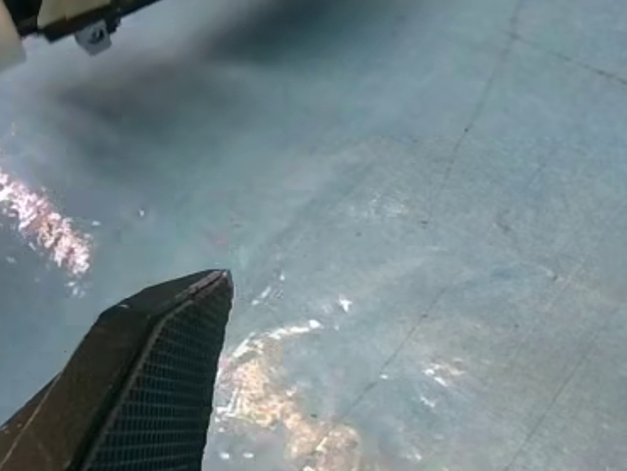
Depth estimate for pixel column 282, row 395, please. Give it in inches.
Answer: ~6.6 inches
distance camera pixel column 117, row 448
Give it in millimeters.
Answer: ~68 millimeters
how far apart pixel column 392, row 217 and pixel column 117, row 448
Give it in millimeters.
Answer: ~129 millimeters
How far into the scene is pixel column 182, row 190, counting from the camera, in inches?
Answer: ~9.4 inches
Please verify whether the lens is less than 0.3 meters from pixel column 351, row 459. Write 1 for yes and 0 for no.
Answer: 1
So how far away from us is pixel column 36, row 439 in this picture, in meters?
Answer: ~0.066 meters
